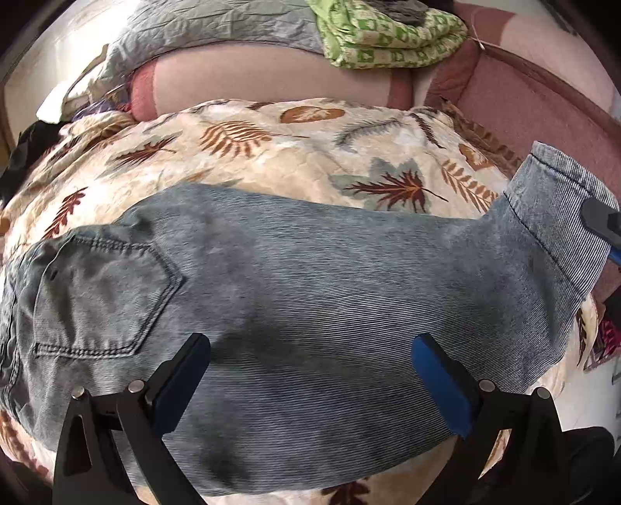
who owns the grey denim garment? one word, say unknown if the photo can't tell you Unknown
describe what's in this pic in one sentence Black gripper jaws, one with a blue pad, are around a folded grey denim garment lying on a leaf-print fabric, with pinkish cushions and more folded cloth behind it.
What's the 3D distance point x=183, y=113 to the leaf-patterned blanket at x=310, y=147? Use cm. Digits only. 34.8
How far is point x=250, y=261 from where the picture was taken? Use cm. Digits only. 16.2
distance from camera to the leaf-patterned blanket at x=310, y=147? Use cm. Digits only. 26.5
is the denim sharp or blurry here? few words Mostly sharp, fabric texture visible
